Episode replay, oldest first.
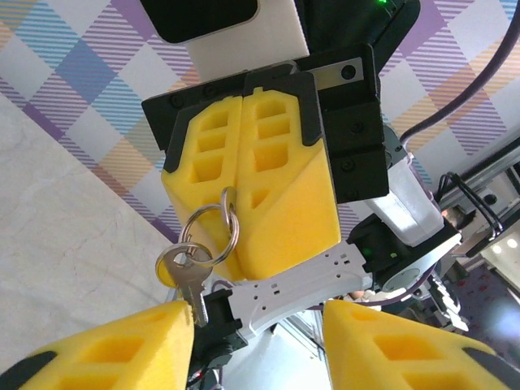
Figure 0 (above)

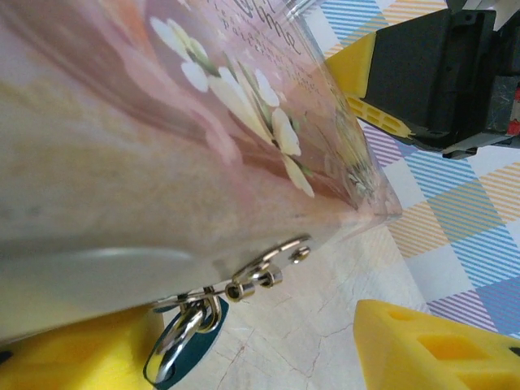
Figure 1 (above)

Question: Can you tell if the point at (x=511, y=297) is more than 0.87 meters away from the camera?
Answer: nope

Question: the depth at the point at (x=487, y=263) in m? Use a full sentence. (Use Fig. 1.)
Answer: Measured from the camera, the point at (x=487, y=263) is 0.550 meters away.

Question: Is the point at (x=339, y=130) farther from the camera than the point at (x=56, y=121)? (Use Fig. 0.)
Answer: nope

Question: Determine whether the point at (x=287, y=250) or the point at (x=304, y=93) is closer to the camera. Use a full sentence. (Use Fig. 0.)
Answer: Of the point at (x=287, y=250) and the point at (x=304, y=93), the lower depth value goes to the point at (x=287, y=250).

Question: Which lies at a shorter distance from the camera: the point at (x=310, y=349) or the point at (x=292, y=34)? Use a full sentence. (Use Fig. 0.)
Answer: Out of the point at (x=310, y=349) and the point at (x=292, y=34), closest to the camera is the point at (x=292, y=34).

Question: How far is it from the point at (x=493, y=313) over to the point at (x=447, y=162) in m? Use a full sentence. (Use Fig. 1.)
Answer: The distance of the point at (x=493, y=313) from the point at (x=447, y=162) is about 0.274 meters.

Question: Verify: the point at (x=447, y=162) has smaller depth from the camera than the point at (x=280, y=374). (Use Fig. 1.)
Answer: nope

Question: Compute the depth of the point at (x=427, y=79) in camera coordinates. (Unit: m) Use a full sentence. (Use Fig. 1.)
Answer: The point at (x=427, y=79) lies at roughly 0.158 meters from the camera.

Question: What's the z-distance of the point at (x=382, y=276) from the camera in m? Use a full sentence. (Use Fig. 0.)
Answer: The point at (x=382, y=276) lies at roughly 0.412 meters from the camera.

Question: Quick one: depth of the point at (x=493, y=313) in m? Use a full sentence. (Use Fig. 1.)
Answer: The range from the camera to the point at (x=493, y=313) is 0.551 meters.

